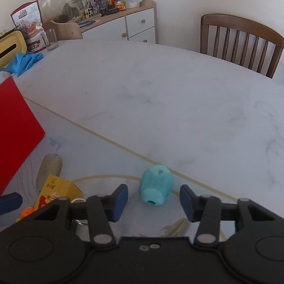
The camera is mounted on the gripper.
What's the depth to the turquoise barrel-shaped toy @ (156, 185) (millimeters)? It's 153 mm away.
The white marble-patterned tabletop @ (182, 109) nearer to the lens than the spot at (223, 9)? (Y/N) Y
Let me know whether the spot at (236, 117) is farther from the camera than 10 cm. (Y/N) Y
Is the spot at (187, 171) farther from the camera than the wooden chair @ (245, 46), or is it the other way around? The wooden chair @ (245, 46) lies farther out.
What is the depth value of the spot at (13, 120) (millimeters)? It's 178 mm away.
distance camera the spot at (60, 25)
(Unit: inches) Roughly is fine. It's about 22 in away.
